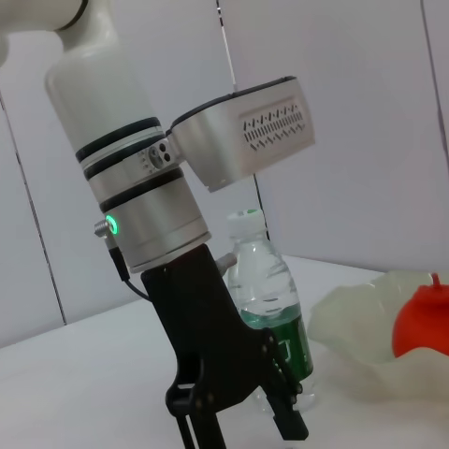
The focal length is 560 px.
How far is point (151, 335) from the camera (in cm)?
77.9
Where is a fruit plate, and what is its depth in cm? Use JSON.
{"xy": [353, 320], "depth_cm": 57.9}
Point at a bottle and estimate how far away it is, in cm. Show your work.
Location: (261, 285)
Opposite edges: (229, 216), (314, 401)
Size in the image = √((314 − 229)² + (401 − 216)²) = 204 px
Physical size ≈ 17.9 cm
Depth = focal length × physical size / size in the image = 560 × 17.9 / 204 = 49.1 cm
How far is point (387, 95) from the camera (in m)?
0.722
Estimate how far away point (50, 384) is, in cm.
69.4
